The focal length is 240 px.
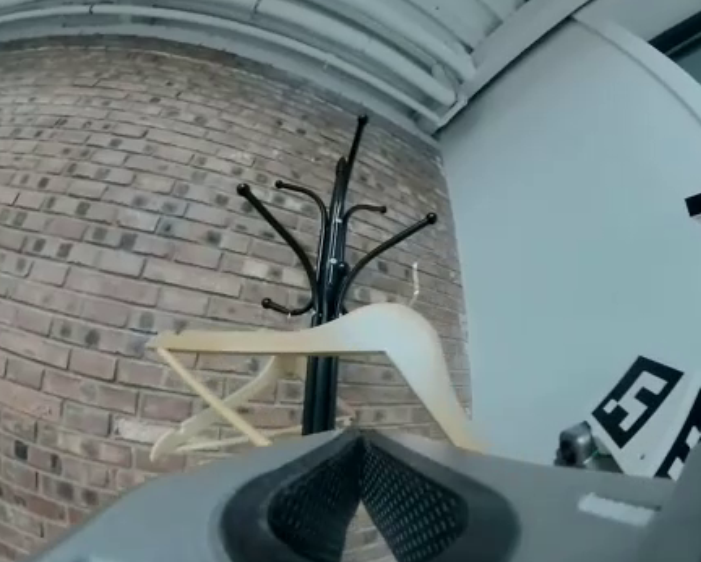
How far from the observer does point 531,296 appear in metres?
0.707

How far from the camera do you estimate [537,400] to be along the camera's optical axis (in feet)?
1.907

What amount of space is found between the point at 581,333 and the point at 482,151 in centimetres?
92.6

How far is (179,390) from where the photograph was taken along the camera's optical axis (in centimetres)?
41.8

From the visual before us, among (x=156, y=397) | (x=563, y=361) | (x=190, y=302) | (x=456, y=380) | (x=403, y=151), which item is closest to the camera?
(x=156, y=397)

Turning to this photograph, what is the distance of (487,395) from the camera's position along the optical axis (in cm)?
73.5

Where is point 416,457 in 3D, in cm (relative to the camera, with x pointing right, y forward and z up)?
(2.3, 7.1, -6.1)

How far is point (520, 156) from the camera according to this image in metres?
0.856

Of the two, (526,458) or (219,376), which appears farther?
(526,458)

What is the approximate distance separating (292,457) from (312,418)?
0.985ft

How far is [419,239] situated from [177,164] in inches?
33.14

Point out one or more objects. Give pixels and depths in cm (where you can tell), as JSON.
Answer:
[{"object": "rack", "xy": [330, 276], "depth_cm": 43.0}, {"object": "held hanger", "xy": [369, 338]}]

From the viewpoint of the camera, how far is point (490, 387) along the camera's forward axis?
733 mm

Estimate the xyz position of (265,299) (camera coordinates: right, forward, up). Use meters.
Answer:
(-0.165, 0.458, -0.034)

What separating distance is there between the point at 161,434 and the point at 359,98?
1529 millimetres

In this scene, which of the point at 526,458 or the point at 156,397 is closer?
the point at 156,397

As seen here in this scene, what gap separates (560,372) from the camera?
551mm

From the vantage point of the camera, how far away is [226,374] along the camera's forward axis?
1.563ft
